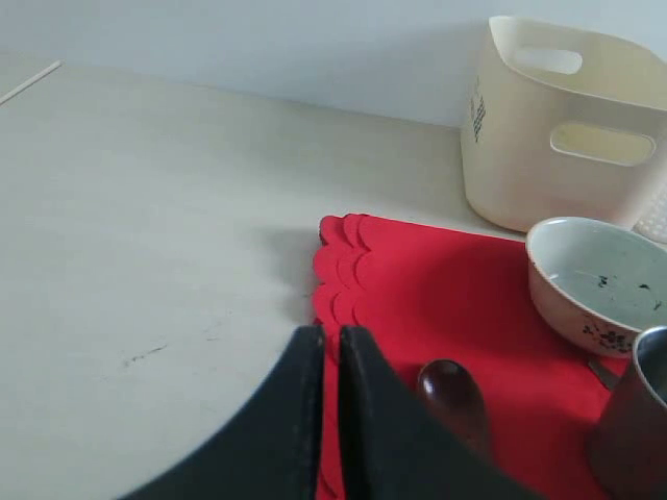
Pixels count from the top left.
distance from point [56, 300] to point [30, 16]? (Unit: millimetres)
Straight line: 465 millimetres.
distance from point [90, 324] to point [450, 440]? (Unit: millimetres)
Straight line: 306 millimetres.
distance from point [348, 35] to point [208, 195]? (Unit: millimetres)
Straight line: 277 millimetres.
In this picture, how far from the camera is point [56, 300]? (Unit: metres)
0.339 metres, roughly.
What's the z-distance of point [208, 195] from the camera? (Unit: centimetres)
Point [208, 195] sits about 46.0 centimetres away.
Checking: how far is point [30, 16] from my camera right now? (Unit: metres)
Point [30, 16] sits about 0.633 metres away.
